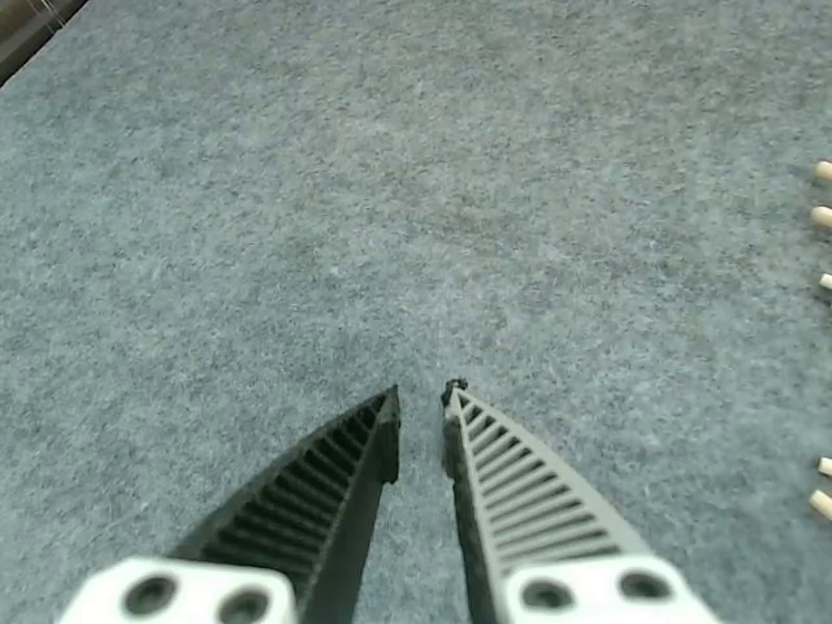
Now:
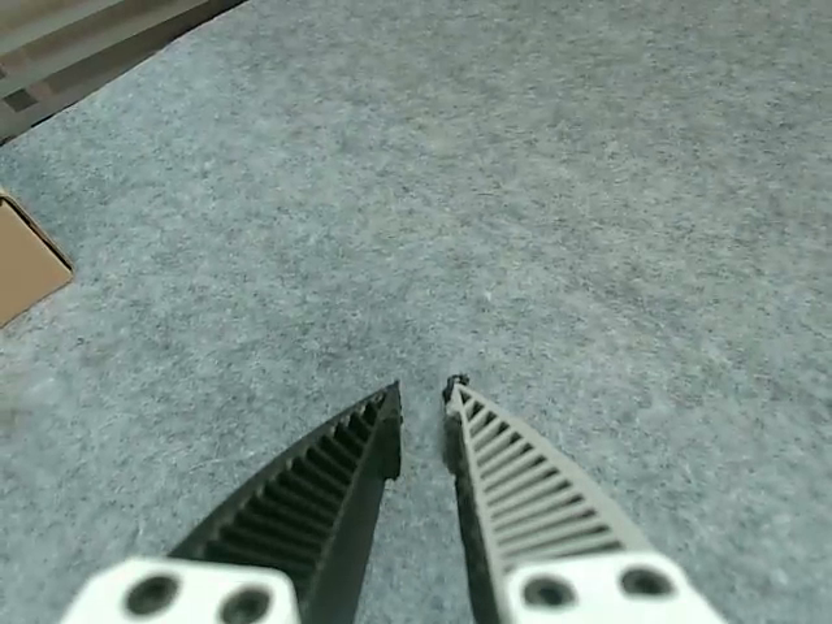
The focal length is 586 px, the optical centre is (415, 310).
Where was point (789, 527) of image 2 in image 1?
[650, 392]
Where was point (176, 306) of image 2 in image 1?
[36, 387]
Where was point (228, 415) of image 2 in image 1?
[113, 476]
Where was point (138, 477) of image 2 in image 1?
[42, 567]
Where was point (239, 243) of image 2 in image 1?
[84, 303]
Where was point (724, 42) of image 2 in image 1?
out of view
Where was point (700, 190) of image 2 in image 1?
[507, 105]
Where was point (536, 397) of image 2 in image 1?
[402, 353]
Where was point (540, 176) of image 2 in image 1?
[359, 139]
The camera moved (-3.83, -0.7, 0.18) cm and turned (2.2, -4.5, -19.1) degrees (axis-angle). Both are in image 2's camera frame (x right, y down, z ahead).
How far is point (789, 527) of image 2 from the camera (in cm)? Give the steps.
Same point in image 1: (650, 392)
Lens distortion: small
Without the rotation = (650, 392) rotated by (-2.2, 4.5, 19.1) degrees = (661, 501)
Shift in x = 661 - 789 = -128 px
Pixels from centre = 661 - 415 = 246 px
Depth = (focal length * move right - pixels from centre * move ahead) / shift = (586 * (-3.83) - 246 * 0.18) / (-128) = (-2244.38 - 44.28) / (-128) = -2288.66 / (-128) = 17.9 cm
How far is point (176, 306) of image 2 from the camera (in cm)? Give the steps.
Same point in image 1: (36, 387)
Lens distortion: small
Without the rotation = (36, 387) rotated by (-2.2, 4.5, 19.1) degrees = (89, 290)
Shift in x = 89 - 176 = -87 px
Pixels from centre = 89 - 415 = -326 px
Depth = (focal length * move right - pixels from centre * move ahead) / shift = (586 * (-3.83) - (-326) * 0.18) / (-87) = (-2244.38 - (-58.68)) / (-87) = -2185.7 / (-87) = 25.1 cm
